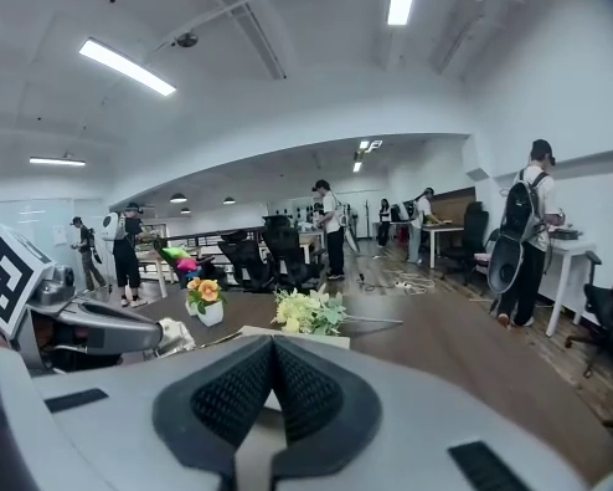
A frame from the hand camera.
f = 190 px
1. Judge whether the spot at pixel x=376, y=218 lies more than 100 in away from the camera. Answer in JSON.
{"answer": true}
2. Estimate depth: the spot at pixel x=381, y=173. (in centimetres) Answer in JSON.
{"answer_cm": 499.2}
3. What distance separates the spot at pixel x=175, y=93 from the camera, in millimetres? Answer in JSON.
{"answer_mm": 2288}
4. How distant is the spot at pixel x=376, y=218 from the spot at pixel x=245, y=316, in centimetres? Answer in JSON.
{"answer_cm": 526.6}
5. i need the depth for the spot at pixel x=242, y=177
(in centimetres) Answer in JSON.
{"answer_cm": 420.3}
